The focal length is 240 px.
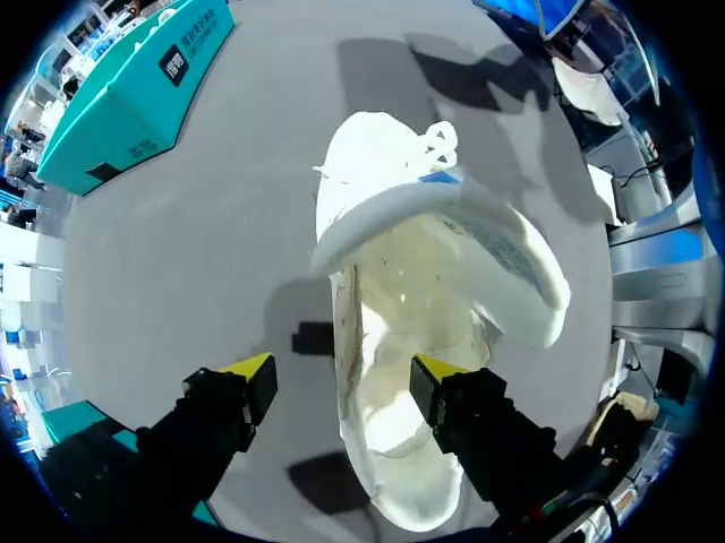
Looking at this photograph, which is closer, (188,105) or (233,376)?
(233,376)

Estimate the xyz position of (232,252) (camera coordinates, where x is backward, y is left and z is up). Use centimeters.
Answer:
(-19.9, 11.2, 1.7)

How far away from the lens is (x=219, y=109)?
0.715 ft

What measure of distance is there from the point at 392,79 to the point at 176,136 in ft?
0.932

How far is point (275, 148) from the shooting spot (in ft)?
0.690

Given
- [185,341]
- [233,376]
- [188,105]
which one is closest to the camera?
[233,376]

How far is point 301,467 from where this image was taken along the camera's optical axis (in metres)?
0.178

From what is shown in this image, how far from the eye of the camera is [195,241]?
0.200 meters

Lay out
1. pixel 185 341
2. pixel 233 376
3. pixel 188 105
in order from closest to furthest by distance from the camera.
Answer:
pixel 233 376
pixel 185 341
pixel 188 105

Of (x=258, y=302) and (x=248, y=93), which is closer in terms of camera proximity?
(x=258, y=302)

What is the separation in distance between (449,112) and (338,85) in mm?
133

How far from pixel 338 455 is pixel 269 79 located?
1.441ft

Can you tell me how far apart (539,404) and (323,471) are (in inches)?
9.89

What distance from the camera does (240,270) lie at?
0.198 m

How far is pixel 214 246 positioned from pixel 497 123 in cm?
35.0

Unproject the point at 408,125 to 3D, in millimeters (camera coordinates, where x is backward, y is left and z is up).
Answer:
(-214, -56, 153)

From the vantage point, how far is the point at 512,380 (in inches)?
7.36

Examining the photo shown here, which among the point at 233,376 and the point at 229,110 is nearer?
the point at 233,376

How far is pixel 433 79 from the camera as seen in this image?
0.732 ft

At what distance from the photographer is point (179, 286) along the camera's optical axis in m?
0.195

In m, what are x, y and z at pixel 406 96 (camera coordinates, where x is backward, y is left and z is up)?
(-0.219, -0.059, 0.201)

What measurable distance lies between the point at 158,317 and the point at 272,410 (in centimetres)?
15.8

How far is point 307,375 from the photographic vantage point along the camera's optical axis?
18.9 cm
